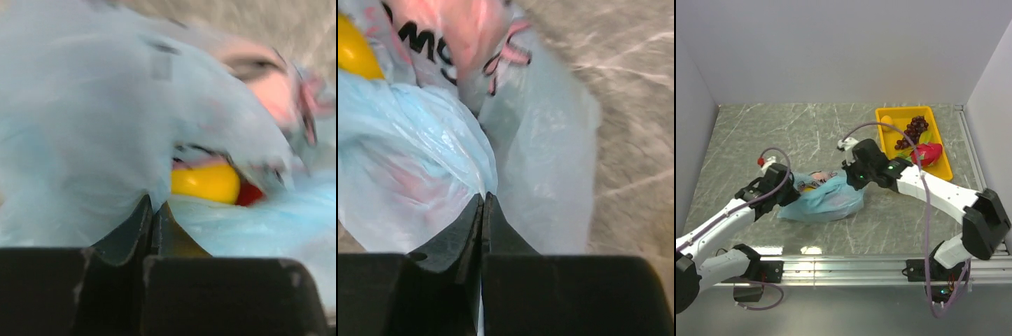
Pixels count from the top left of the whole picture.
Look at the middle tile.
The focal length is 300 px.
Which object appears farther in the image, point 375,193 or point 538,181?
point 538,181

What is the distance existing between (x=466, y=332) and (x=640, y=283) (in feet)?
0.183

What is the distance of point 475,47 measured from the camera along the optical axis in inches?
8.06

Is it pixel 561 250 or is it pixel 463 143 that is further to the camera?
pixel 561 250

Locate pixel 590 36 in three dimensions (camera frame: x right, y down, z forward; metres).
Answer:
(0.069, -0.106, 0.243)

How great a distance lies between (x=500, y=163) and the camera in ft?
0.701

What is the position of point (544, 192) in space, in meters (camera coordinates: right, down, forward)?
(0.029, 0.018, 0.226)

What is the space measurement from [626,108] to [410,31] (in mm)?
177

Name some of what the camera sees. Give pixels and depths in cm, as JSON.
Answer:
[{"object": "yellow fruit", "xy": [348, 44], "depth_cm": 17.9}]

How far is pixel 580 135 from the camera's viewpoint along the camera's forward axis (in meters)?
0.238

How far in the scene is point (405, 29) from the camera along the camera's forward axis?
20.0cm

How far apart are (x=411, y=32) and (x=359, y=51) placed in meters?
0.038

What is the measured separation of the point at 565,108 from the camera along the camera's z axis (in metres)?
0.229

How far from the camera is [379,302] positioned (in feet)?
0.100

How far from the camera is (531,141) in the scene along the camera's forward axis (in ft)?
0.720

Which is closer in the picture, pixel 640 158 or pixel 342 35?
pixel 342 35

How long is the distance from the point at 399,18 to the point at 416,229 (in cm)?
14.3

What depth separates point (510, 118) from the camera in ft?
0.703
